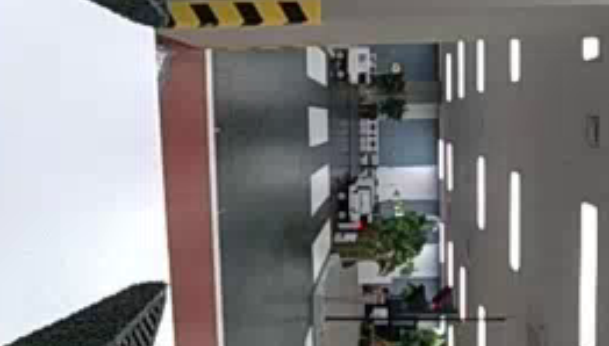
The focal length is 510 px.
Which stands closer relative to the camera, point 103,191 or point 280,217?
point 103,191

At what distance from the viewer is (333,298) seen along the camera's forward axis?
285.02 inches

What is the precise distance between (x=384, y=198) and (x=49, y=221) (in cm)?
1018.4

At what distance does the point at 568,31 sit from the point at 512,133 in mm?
4263

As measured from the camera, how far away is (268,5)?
6.925 feet

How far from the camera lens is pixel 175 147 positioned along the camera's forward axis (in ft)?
9.077

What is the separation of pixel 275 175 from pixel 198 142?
6.422 ft

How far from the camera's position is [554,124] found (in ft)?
15.405

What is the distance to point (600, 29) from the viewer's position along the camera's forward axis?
2.316 metres

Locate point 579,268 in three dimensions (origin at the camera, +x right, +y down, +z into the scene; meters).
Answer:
(2.368, 0.826, 4.093)

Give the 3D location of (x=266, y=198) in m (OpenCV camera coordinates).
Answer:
(-0.325, 0.225, 4.595)

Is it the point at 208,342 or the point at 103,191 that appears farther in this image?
the point at 208,342

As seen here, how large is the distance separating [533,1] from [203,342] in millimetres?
2567

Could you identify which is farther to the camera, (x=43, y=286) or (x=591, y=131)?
(x=591, y=131)

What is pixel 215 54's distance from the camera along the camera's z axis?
3.404 m

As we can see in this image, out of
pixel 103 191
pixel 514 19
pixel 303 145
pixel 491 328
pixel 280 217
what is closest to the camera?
pixel 103 191

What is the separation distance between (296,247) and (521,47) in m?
3.603

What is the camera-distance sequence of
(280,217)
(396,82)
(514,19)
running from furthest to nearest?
(396,82)
(280,217)
(514,19)

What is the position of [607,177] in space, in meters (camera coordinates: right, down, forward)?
(2.261, 0.039, 3.501)

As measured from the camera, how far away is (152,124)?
2.006 feet

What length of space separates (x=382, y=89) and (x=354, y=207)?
2455 millimetres

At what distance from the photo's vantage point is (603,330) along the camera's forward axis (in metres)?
3.673

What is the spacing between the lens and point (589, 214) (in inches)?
149.76
